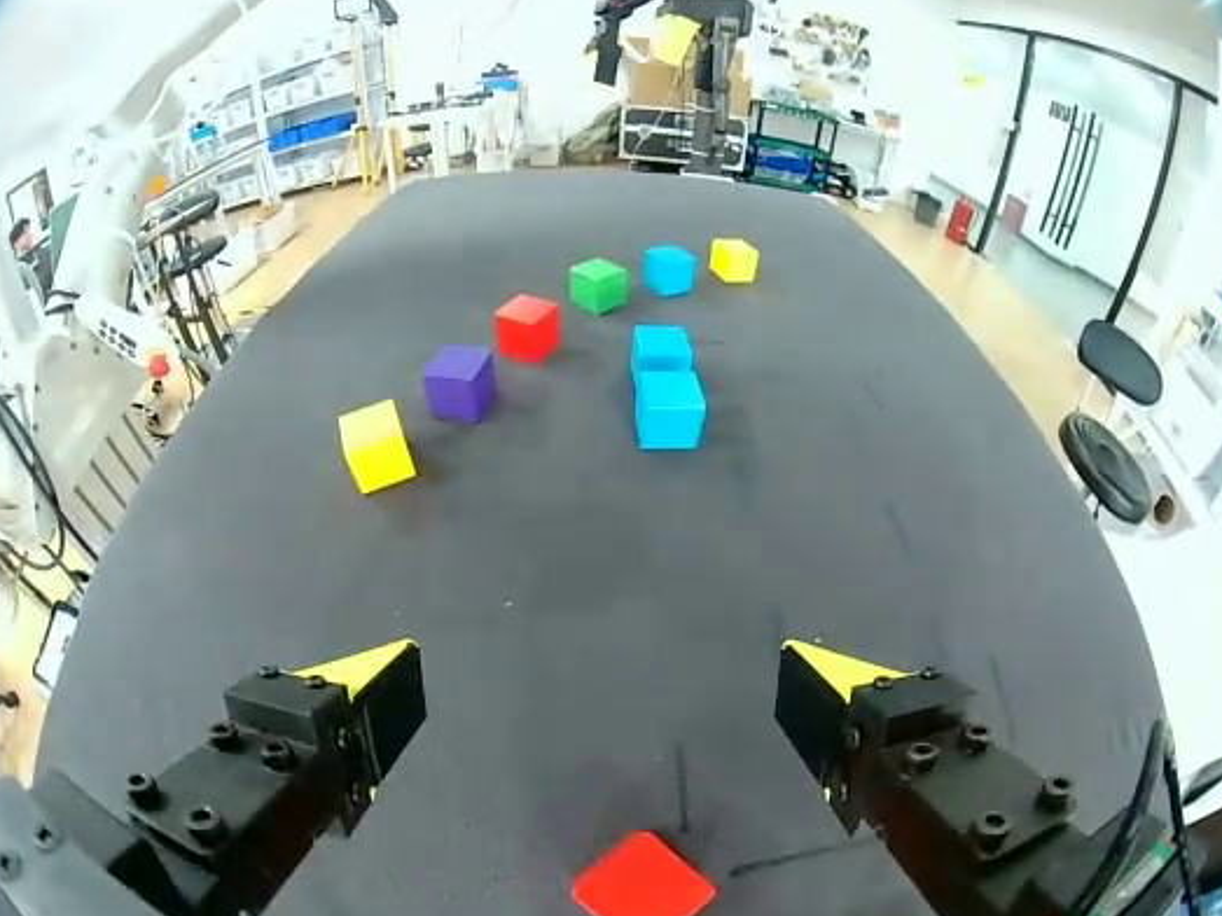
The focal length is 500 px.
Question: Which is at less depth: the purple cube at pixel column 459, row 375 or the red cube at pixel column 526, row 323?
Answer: Should be the purple cube.

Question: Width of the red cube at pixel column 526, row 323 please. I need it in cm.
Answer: Approximately 4.0 centimetres.

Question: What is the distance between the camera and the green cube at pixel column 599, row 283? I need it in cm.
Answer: About 32.9 centimetres from the camera.

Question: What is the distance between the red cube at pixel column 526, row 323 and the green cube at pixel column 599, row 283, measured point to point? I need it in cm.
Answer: Around 7.7 centimetres, point to point.

